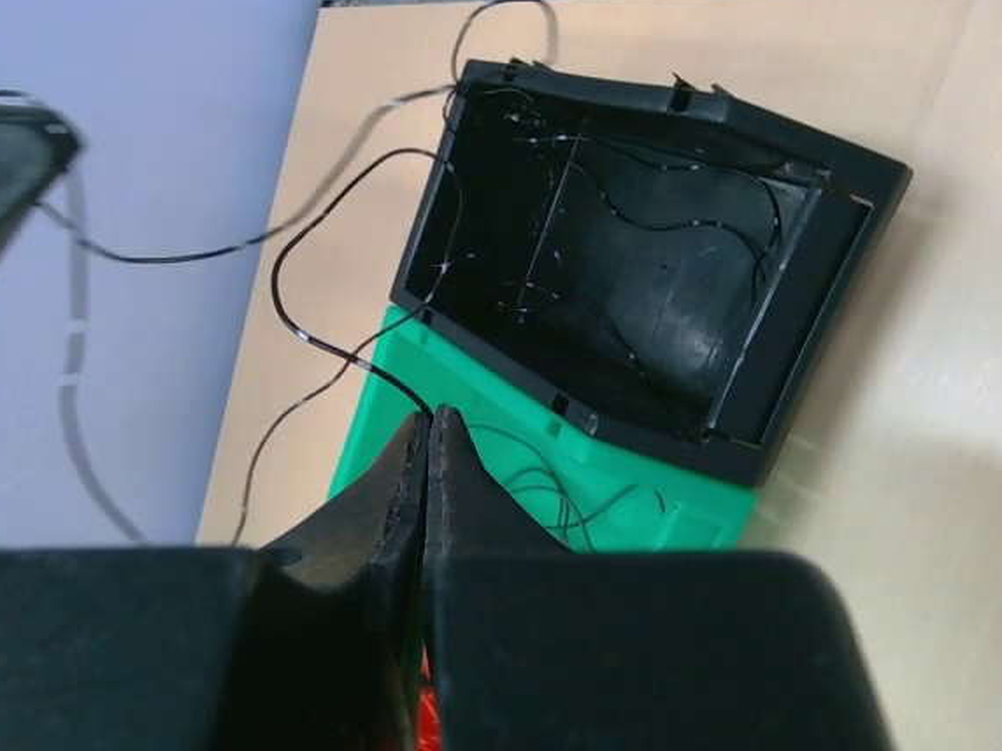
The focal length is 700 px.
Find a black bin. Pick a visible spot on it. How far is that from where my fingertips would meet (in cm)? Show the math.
Where the fingertips would meet: pixel (435, 425), depth ≈ 14.9 cm
Black bin: pixel (657, 246), depth ≈ 31.8 cm
Forward = object depth - fingertip depth = 31.8 - 14.9 = 16.9 cm
Right of the fingertips ≈ 9.6 cm
Down from the fingertips ≈ -6.0 cm
Total distance = sqrt(forward^2 + right^2 + down^2) = sqrt(16.9^2 + 9.6^2 + (-6.0)^2) = 20.3 cm
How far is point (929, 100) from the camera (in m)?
0.241
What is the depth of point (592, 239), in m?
0.346
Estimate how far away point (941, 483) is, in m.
0.227
